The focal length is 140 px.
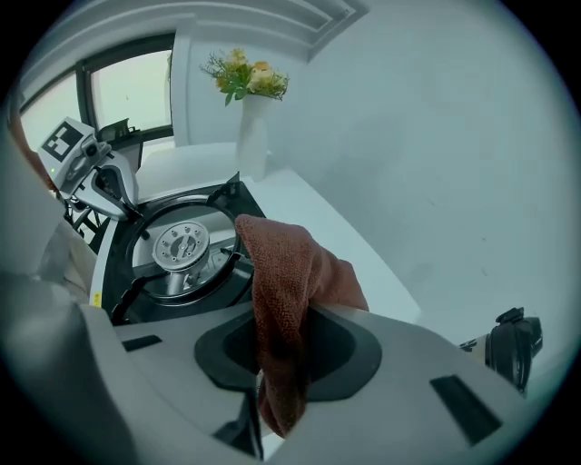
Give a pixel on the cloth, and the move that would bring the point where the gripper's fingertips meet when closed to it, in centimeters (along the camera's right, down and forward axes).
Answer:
(286,272), offset (0.5, -2.6, -2.2)

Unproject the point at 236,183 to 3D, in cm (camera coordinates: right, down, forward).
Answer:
(-8.8, -8.0, 21.2)

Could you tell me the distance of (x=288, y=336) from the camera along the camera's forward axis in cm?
7.4

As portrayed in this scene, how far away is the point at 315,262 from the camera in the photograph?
10.1cm

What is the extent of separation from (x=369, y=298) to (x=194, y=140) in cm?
135.2

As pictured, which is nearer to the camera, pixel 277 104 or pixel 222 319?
pixel 222 319

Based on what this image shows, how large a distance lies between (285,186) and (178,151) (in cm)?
58.5

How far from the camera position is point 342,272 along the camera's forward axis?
0.376 ft

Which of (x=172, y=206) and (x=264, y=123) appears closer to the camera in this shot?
(x=172, y=206)

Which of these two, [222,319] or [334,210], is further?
[334,210]

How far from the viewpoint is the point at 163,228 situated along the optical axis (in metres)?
0.139

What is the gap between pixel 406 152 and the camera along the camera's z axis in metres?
0.455

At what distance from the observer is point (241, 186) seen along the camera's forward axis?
21.9 centimetres

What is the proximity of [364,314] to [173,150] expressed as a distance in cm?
88.6

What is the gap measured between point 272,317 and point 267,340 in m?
0.017

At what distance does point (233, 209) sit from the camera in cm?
18.1

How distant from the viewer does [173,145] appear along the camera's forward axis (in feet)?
2.485

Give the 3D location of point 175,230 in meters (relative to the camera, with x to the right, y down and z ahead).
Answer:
(-0.142, -0.001, 0.142)
